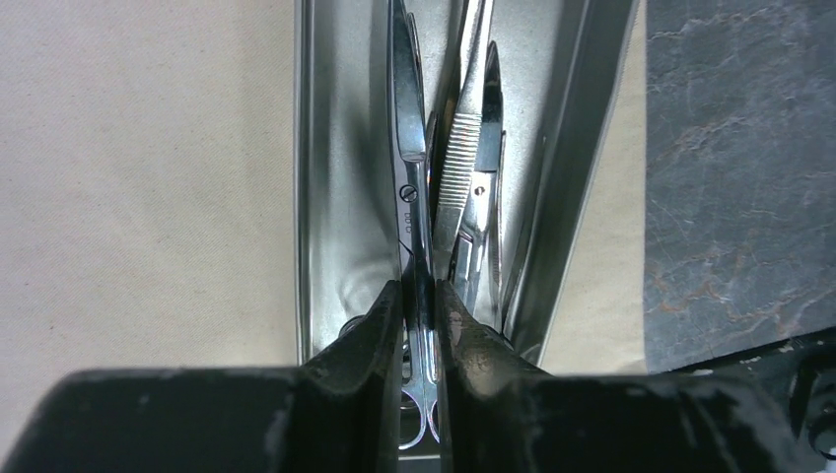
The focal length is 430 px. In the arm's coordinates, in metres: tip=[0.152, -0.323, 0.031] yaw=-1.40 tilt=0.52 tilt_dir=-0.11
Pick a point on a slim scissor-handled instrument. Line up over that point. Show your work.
Slim scissor-handled instrument: at (409, 177)
Spot straight below the gripper: (419, 290)
Gap right in the image ≈ -0.002 m
Gap up in the image ≈ 0.040 m
Image right, in the arm's axes = (cos(yaw), sin(yaw)) = (cos(-1.40), sin(-1.40)) = (0.170, -0.985)
Image up, in the arm's axes = (-sin(yaw), cos(yaw)) = (0.985, 0.170)
Move = gap right · image right + gap up · image up = -0.002 · (0.170, -0.985) + 0.040 · (0.985, 0.170) = (0.039, 0.009) m
New position = tip + move = (0.152, -0.323) + (0.039, 0.009) = (0.191, -0.314) m
Length of the move = √(0.039² + 0.009²) = 0.040 m
Already lined up (within 0.02 m)? 0.040 ≥ 0.02, so no
